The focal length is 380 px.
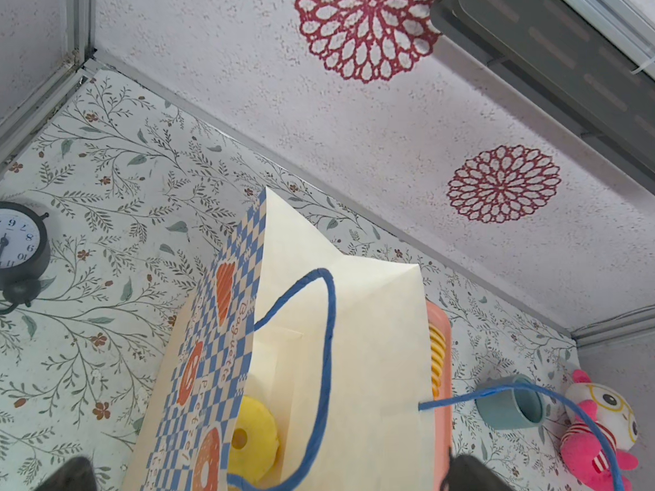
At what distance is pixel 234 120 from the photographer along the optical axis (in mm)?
675

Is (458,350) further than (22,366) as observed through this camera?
Yes

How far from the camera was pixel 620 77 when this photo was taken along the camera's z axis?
1.663 ft

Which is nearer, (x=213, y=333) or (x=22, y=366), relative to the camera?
(x=213, y=333)

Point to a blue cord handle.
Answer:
(329, 338)

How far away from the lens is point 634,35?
489mm

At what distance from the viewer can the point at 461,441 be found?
62.7 cm

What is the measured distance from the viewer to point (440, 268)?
0.790 m

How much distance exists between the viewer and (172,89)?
64.4cm

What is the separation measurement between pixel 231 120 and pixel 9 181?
361 millimetres

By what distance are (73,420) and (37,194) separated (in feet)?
0.879

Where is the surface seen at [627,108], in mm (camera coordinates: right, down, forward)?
(356, -153, 518)

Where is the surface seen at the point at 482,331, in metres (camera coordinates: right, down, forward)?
(0.295, 0.160, 0.777)

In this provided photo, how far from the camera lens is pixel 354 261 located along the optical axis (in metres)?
0.334

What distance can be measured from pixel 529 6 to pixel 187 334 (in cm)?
49.1

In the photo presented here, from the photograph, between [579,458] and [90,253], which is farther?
[579,458]

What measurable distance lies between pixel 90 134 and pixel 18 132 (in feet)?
0.296

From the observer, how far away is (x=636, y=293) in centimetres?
84.8
